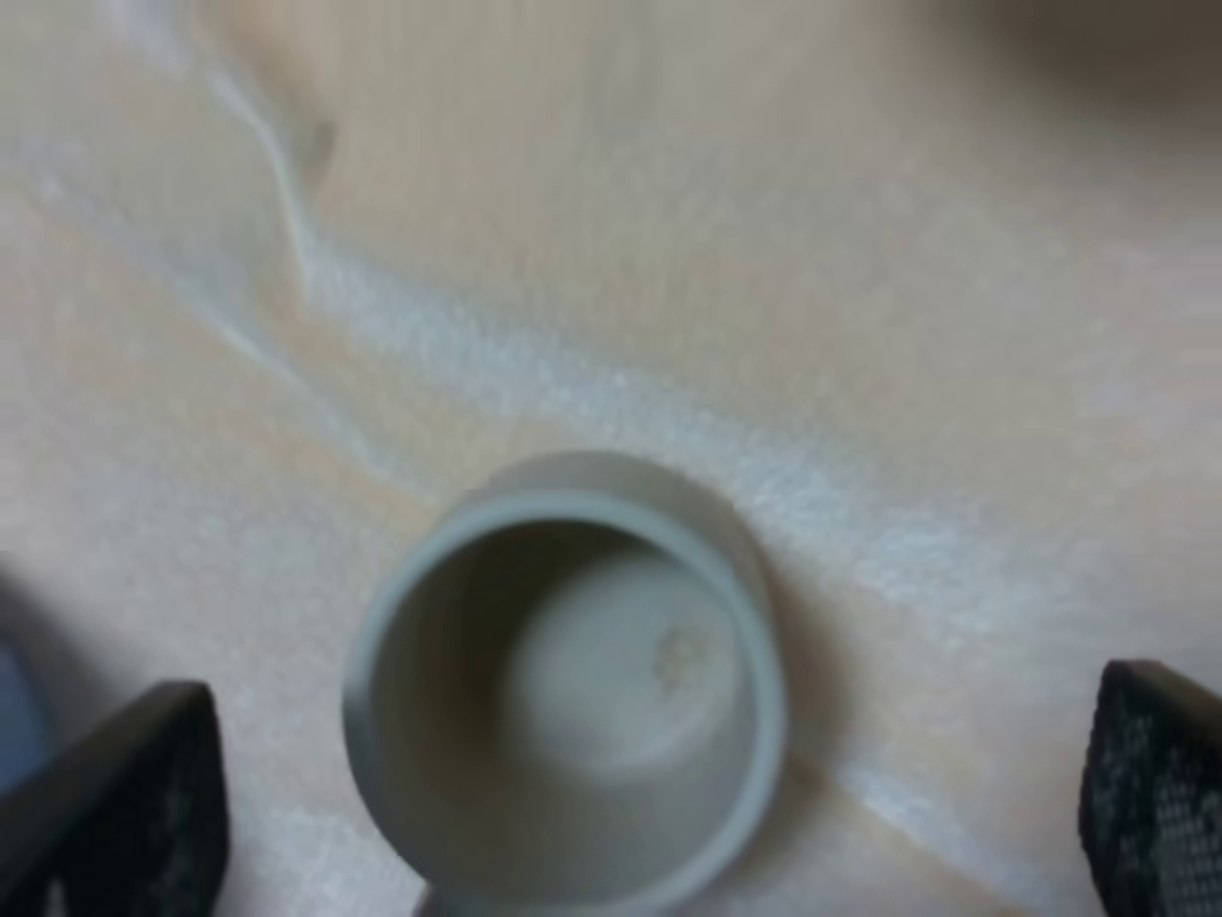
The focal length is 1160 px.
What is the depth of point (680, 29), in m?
0.161
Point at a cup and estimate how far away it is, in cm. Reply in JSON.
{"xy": [566, 717], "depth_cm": 18.0}
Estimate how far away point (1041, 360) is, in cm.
16.7
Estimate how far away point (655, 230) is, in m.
0.167
